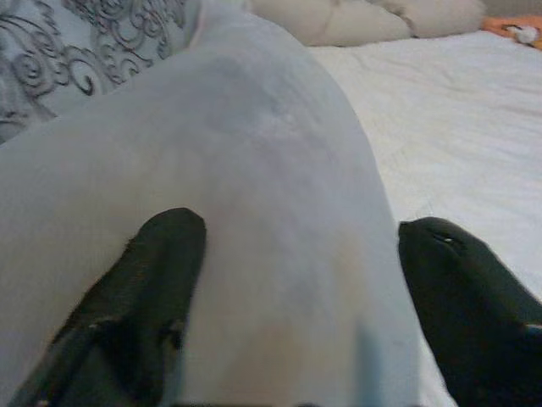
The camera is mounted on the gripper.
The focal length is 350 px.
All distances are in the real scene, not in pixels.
[request] Determine the distance from the point at (x=222, y=159) to the point at (x=498, y=393).
[reply] Looks like 12.3 cm.
[request] Determine the distance from the point at (x=497, y=350) to the point at (x=434, y=112).
[reply] Looks like 64.3 cm.
[request] Determine the distance from the point at (x=393, y=63) to the point at (x=109, y=164).
[reply] Looks like 88.8 cm.
[request] Which is the more faraway one, the point at (x=109, y=164) or the point at (x=497, y=350)?
[reply] The point at (x=109, y=164) is the more distant one.
